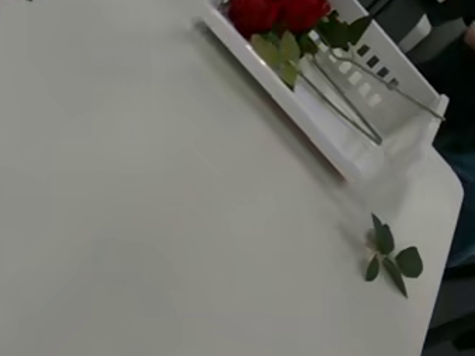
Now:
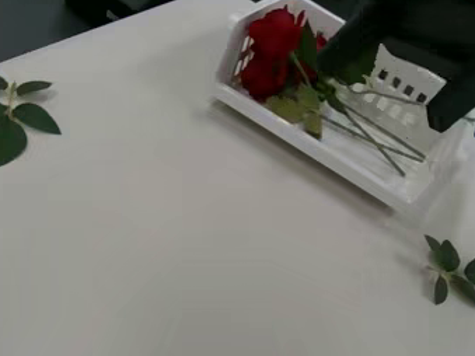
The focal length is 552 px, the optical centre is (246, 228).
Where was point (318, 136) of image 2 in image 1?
[292, 90]
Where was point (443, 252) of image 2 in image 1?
[381, 235]
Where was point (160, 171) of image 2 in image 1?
[130, 75]
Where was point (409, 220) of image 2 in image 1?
[357, 196]
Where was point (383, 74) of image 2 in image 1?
[363, 50]
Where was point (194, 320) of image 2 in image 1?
[140, 235]
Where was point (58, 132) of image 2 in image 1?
out of view
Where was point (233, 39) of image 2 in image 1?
out of view
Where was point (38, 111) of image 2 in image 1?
out of view
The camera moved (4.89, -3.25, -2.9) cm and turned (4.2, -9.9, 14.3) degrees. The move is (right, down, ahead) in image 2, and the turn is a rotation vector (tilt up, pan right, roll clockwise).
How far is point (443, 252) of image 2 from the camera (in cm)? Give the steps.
Match in image 1: (381, 235)
Lens distortion: small
Without the rotation = (381, 235) rotated by (-4.2, 9.9, -14.3) degrees = (489, 229)
Disparity in x = 489 - 443 = 46 px
Pixels from centre = 489 - 246 = 243 px
Depth = (focal length * move right - pixels from centre * move ahead) / disparity = (552 * 4.89 - 243 * (-2.9)) / 46 = (2699.28 - (-704.7)) / 46 = 3403.98 / 46 = 74.0 cm
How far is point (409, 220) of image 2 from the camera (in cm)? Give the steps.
Match in image 1: (357, 196)
Lens distortion: small
Without the rotation = (357, 196) rotated by (-4.2, 9.9, -14.3) degrees = (452, 196)
Disparity in x = 452 - 409 = 43 px
Pixels from centre = 452 - 246 = 206 px
Depth = (focal length * move right - pixels from centre * move ahead) / disparity = (552 * 4.89 - 206 * (-2.9)) / 43 = (2699.28 - (-597.4)) / 43 = 3296.68 / 43 = 76.7 cm
